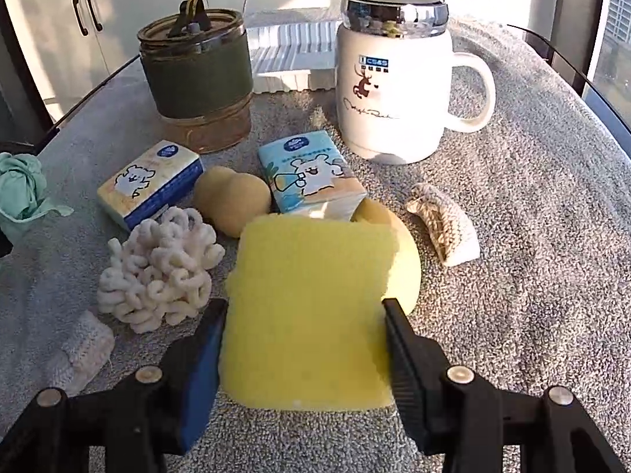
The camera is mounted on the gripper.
If the white mug and the yellow sponge were towed in a line straight toward the camera, would the yellow sponge be in front? -> yes
With focus locked on the yellow sponge, does the white mug sit in front of the focus or behind the focus? -> behind the focus
